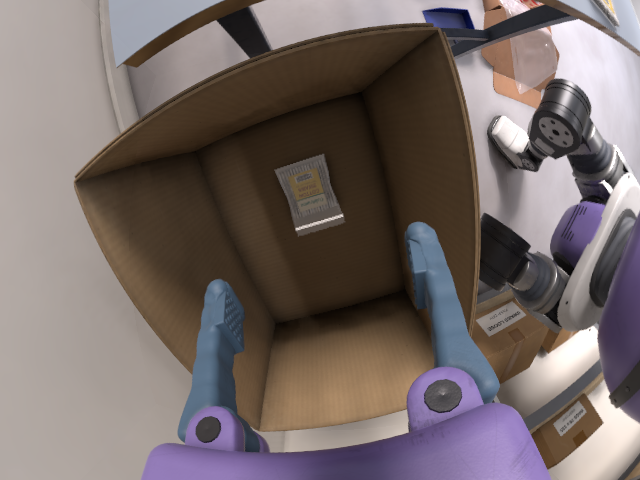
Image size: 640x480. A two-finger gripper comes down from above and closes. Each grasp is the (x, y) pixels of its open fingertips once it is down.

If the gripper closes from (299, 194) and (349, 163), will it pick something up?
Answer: No

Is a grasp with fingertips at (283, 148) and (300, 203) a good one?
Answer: No

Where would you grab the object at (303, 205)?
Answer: [[280, 196], [335, 178]]

